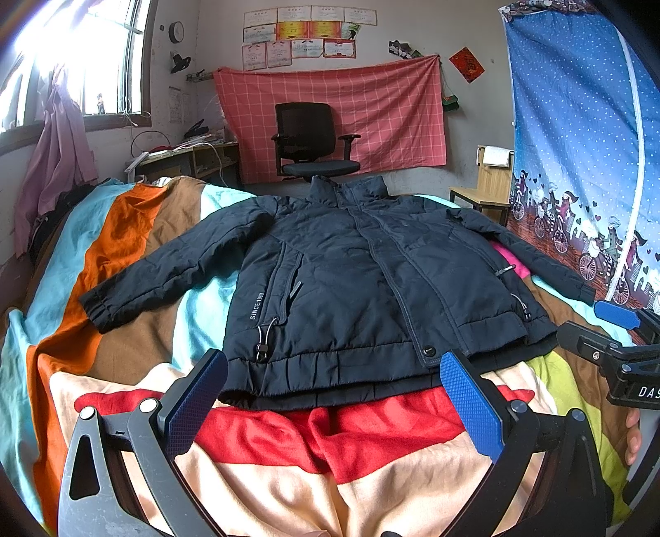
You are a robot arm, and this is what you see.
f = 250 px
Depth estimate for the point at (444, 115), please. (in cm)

175.8

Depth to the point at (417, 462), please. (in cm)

14.0

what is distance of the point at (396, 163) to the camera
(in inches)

76.8

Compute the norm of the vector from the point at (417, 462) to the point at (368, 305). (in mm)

172

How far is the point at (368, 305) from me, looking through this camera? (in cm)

27.7

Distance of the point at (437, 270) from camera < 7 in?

no

